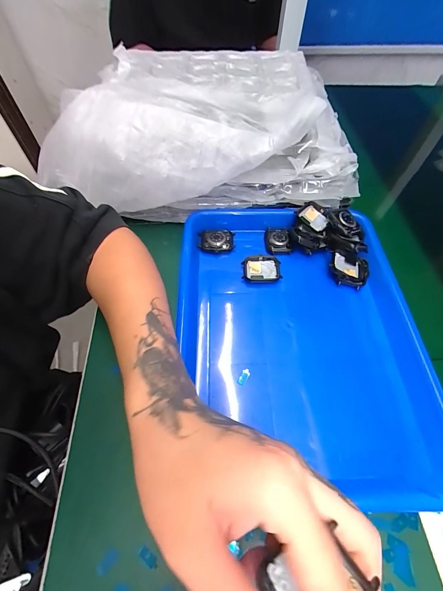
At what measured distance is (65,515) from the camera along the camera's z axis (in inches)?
9.08

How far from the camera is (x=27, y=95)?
41.53 inches

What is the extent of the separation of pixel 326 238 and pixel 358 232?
4.5 cm

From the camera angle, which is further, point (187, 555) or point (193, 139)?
point (193, 139)

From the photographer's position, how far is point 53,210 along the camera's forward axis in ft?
0.823

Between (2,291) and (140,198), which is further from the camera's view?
(140,198)

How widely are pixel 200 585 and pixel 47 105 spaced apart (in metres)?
1.616

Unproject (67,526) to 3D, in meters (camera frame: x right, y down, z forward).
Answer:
(-0.125, 0.187, 0.227)

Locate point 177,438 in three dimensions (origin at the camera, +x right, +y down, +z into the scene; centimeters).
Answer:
(-2.2, 7.2, 14.0)

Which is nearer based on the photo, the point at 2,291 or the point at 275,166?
the point at 2,291

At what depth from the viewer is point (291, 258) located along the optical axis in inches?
14.75

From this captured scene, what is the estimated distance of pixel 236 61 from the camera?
0.467 m

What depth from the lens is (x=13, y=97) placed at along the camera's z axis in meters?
1.000

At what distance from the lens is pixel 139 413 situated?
15.9cm

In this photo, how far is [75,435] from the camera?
0.267 meters

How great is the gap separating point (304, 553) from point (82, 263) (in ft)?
0.863

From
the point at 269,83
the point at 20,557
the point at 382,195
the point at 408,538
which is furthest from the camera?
the point at 382,195

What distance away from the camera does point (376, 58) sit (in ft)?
3.363

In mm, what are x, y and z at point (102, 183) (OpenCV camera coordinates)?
(-146, -138, 344)

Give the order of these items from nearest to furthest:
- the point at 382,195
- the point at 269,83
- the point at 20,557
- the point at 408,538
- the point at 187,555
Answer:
the point at 187,555 < the point at 408,538 < the point at 20,557 < the point at 269,83 < the point at 382,195

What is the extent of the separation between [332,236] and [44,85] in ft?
4.681

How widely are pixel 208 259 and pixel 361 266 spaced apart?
0.195 meters

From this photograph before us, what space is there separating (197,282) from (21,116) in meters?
1.132
